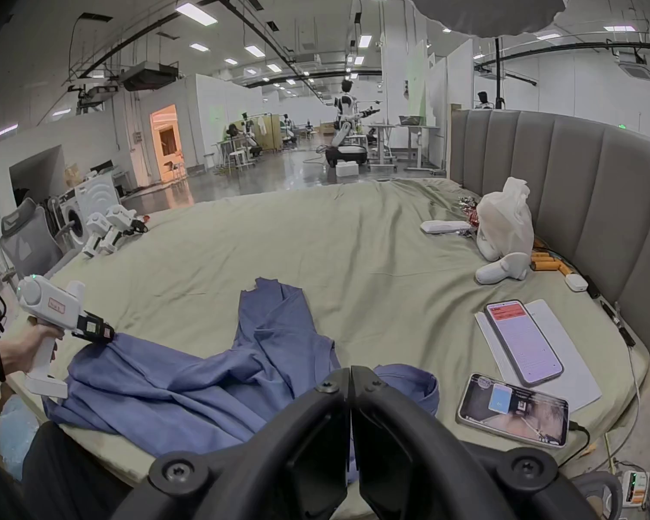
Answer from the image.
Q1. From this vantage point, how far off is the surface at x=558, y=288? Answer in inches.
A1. Estimated at 13.5 inches.

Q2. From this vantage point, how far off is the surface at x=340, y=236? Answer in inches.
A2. Estimated at 24.9 inches.

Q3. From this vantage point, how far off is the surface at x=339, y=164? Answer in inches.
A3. Estimated at 137.6 inches.

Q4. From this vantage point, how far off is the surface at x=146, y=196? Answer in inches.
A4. Estimated at 197.3 inches.

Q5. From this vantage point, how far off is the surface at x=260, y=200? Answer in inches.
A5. Estimated at 40.7 inches.

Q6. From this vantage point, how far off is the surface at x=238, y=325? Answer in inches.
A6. Estimated at 15.4 inches.

